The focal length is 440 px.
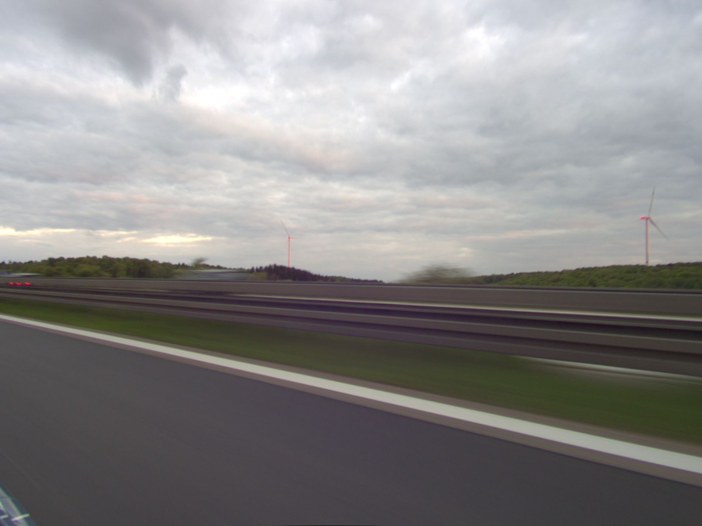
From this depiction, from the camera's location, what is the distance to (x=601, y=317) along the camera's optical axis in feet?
21.7

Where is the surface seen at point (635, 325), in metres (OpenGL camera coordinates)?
(3.85, -0.82, -6.11)

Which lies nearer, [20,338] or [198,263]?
[20,338]

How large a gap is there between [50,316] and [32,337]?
451cm

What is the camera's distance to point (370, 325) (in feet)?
40.7

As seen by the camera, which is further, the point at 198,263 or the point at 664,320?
the point at 198,263

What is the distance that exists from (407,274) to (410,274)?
153 mm

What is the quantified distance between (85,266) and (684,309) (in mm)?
66180

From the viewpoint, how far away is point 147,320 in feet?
35.8

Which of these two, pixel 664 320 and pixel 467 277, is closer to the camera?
pixel 664 320

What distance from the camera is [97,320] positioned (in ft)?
38.0

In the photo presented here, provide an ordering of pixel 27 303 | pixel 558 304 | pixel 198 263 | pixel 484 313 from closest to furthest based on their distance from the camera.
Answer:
pixel 558 304 → pixel 484 313 → pixel 27 303 → pixel 198 263

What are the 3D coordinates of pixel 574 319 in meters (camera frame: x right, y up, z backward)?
(3.21, -0.79, -6.47)

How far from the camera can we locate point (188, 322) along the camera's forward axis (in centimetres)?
962

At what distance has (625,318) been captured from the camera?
252 inches

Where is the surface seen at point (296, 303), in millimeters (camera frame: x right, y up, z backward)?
(-1225, -896, -9778)

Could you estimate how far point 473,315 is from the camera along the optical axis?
748 centimetres

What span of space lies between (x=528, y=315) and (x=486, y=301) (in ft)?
6.91

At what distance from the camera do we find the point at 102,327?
426 inches

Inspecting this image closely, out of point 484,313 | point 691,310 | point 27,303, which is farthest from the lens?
point 27,303

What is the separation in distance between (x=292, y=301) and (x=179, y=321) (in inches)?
103

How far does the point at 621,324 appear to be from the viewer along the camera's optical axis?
6206mm

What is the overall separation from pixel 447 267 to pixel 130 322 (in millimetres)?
19743
